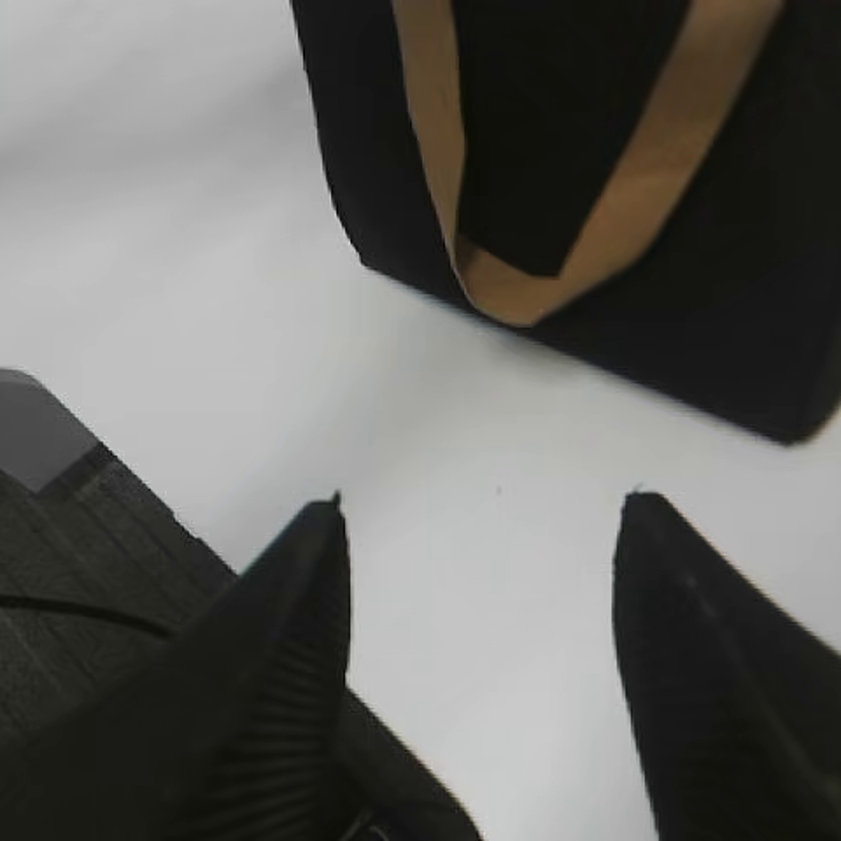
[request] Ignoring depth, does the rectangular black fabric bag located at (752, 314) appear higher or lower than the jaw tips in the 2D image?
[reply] Higher.
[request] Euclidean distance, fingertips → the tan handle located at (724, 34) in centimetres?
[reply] 20.5 cm.
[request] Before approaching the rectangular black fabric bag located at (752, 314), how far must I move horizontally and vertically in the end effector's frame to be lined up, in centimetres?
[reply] 10.5 cm right, 3.6 cm down.
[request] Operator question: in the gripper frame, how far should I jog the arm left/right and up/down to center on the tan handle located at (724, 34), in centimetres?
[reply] 7.6 cm right, 6.3 cm up.
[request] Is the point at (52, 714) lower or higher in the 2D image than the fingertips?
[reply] Lower.
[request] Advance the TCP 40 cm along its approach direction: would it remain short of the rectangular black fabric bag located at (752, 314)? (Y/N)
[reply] N.
